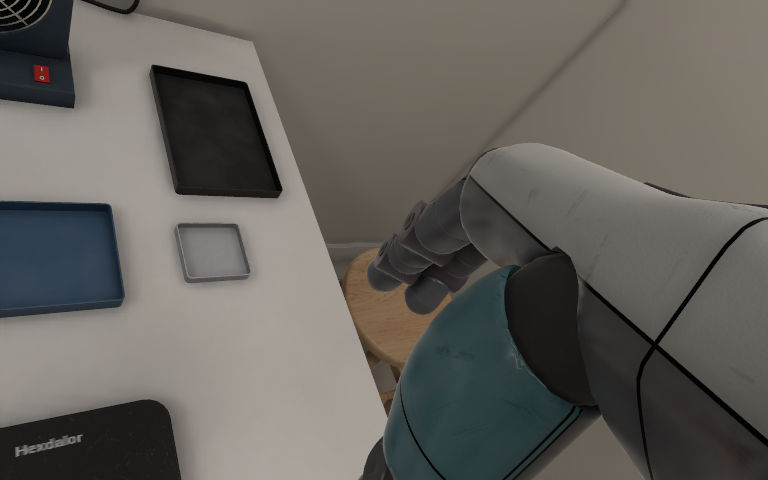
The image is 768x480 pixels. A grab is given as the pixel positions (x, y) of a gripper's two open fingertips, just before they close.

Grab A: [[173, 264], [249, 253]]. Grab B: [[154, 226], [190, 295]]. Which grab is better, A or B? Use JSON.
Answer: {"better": "A", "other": "slips"}

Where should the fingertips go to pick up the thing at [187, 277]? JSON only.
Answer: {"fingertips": [[169, 254], [251, 251]]}

